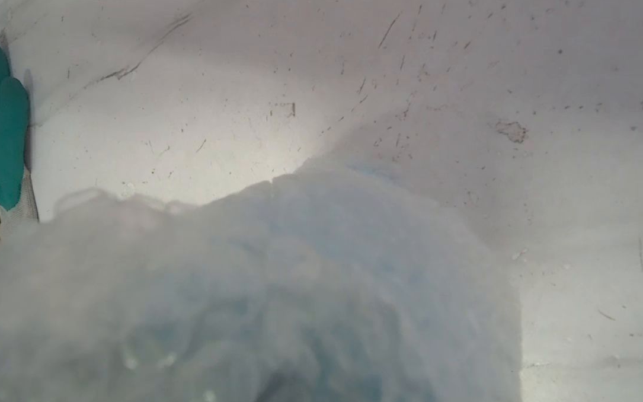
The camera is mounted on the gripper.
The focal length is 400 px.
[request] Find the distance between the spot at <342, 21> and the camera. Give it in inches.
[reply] 9.6 inches from the camera.
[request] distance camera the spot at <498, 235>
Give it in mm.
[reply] I'd estimate 226 millimeters.
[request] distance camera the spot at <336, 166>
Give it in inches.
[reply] The camera is 10.1 inches from the spot at <336, 166>.
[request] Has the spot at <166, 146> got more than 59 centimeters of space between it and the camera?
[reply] no
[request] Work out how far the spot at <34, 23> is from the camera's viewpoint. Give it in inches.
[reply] About 14.7 inches from the camera.
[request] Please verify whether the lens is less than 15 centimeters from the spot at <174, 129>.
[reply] no
